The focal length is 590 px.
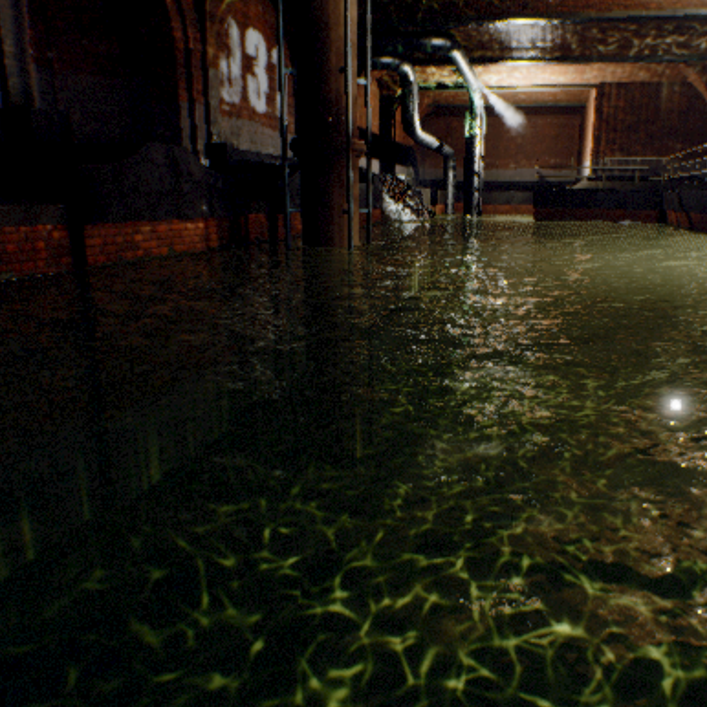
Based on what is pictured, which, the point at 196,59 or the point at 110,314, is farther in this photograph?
the point at 196,59

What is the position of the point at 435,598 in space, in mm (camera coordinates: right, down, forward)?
(1082, 3115, 7541)

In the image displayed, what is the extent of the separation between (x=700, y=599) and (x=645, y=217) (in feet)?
61.0

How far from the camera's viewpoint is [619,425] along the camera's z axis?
1227 cm

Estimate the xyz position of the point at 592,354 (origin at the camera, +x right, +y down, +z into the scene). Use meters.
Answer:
(7.75, 0.02, 18.01)

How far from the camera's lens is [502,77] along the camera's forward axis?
23522mm

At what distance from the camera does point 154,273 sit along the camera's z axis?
27.1ft

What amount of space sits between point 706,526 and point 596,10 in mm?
12955

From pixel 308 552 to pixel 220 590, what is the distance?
4.17 feet

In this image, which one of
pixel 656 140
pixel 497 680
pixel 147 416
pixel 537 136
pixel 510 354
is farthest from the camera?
pixel 537 136

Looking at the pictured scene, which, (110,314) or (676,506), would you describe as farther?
(676,506)

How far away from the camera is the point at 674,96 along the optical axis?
22.2m

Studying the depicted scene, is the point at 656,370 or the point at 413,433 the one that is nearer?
the point at 413,433

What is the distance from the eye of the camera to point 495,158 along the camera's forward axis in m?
34.3

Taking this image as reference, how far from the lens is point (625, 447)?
11191 millimetres

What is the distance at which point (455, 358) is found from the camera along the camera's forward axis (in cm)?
1791

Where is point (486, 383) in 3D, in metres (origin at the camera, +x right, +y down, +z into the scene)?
(3.74, 0.83, 15.95)

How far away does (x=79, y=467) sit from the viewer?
7.57 metres

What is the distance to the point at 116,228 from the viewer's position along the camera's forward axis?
7.52 meters

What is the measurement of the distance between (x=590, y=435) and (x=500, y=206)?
77.2 feet

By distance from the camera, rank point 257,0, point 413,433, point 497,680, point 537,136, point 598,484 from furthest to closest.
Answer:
point 537,136 → point 257,0 → point 413,433 → point 598,484 → point 497,680

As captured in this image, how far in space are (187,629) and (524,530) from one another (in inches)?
189

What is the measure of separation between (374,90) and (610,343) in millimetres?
14678
